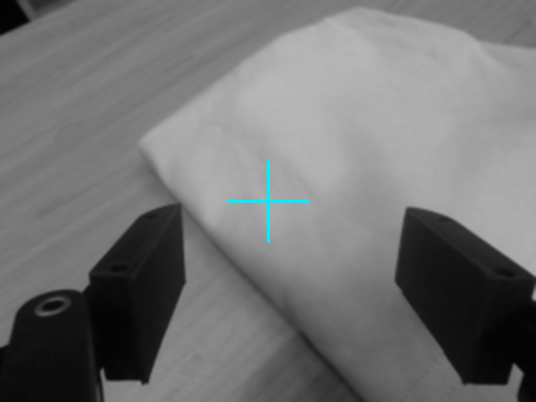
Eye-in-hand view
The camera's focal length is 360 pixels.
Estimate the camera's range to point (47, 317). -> 6.1 cm
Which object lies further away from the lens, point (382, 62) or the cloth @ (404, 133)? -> point (382, 62)
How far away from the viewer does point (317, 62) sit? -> 18.9 cm
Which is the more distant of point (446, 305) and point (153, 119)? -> point (153, 119)
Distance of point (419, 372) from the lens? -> 9.3 cm
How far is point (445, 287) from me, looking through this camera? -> 8.0 cm
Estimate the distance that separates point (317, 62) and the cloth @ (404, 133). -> 6.3 cm
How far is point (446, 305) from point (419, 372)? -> 2.5 cm
